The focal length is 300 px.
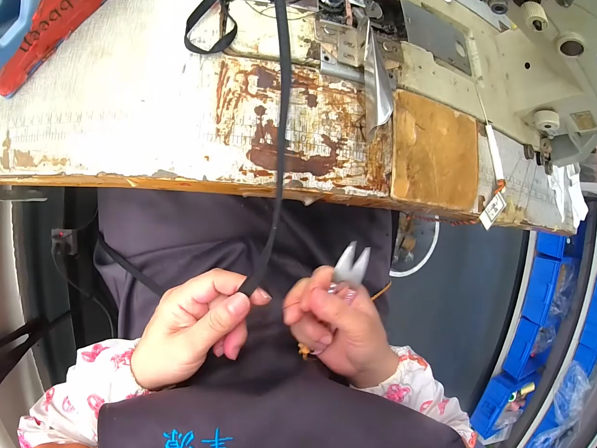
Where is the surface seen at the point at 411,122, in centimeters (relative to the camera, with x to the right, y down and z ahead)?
(10.8, -9.2, 24.7)

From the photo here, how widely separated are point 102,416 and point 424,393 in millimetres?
285

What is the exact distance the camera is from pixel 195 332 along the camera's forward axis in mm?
174

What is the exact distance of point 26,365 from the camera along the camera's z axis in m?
0.248

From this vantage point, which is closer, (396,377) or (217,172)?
(217,172)

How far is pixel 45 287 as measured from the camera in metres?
0.747

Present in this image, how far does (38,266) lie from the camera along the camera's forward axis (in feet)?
2.377

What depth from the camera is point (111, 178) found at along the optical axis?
0.186 m

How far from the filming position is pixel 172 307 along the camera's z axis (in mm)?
181

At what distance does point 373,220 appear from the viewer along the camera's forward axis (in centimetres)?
43.1

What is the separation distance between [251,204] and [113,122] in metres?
0.250

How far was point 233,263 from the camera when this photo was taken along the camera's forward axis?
348 mm

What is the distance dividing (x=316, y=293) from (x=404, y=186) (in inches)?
4.83

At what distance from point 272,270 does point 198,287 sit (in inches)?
7.06

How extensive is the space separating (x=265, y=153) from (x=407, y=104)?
0.468ft

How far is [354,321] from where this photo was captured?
0.208 metres

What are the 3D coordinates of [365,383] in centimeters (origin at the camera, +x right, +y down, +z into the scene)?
(6.9, 14.5, 24.0)

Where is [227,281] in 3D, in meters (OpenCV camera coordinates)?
(-0.046, 0.038, 0.189)

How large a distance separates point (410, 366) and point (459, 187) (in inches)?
7.12
